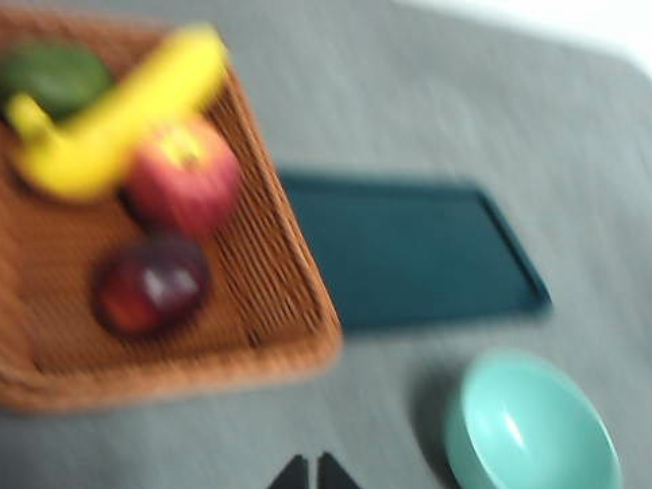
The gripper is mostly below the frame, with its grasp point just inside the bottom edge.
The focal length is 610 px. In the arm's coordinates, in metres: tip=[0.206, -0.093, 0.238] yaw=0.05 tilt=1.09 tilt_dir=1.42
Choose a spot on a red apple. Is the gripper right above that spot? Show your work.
Red apple: pixel (185, 176)
Where the gripper would land: below the image
Offset right in the image ~ -0.032 m
Offset up in the image ~ 0.247 m
Image right, in the arm's axes = (cos(yaw), sin(yaw)) = (cos(0.05), sin(0.05)) = (0.999, 0.050)
Image up, in the arm's axes = (-sin(yaw), cos(yaw)) = (-0.050, 0.999)
Move = offset right * image right + offset up * image up = -0.032 * (0.999, 0.050) + 0.247 * (-0.050, 0.999) = (-0.044, 0.245) m
Goal = tip + move = (0.206, -0.093) + (-0.044, 0.245) = (0.162, 0.152) m
Distance to move = sqrt((-0.044)**2 + 0.245**2) = 0.249 m
Lined up (within 0.02 m)? 0.249 >= 0.02, so no
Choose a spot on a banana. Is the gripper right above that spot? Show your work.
Banana: pixel (74, 161)
Where the gripper would land: below the image
Offset right in the image ~ -0.093 m
Offset up in the image ~ 0.243 m
Image right, in the arm's axes = (cos(yaw), sin(yaw)) = (cos(0.05), sin(0.05)) = (0.999, 0.050)
Image up, in the arm's axes = (-sin(yaw), cos(yaw)) = (-0.050, 0.999)
Move = offset right * image right + offset up * image up = -0.093 * (0.999, 0.050) + 0.243 * (-0.050, 0.999) = (-0.105, 0.238) m
Goal = tip + move = (0.206, -0.093) + (-0.105, 0.238) = (0.101, 0.145) m
Distance to move = sqrt((-0.105)**2 + 0.238**2) = 0.260 m
Lined up (within 0.02 m)? 0.260 >= 0.02, so no
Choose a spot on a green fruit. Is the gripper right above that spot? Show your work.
Green fruit: pixel (65, 77)
Where the gripper would land: below the image
Offset right in the image ~ -0.115 m
Offset up in the image ~ 0.313 m
Image right, in the arm's axes = (cos(yaw), sin(yaw)) = (cos(0.05), sin(0.05)) = (0.999, 0.050)
Image up, in the arm's axes = (-sin(yaw), cos(yaw)) = (-0.050, 0.999)
Move = offset right * image right + offset up * image up = -0.115 * (0.999, 0.050) + 0.313 * (-0.050, 0.999) = (-0.131, 0.307) m
Goal = tip + move = (0.206, -0.093) + (-0.131, 0.307) = (0.075, 0.214) m
Distance to move = sqrt((-0.131)**2 + 0.307**2) = 0.334 m
Lined up (within 0.02 m)? 0.334 >= 0.02, so no
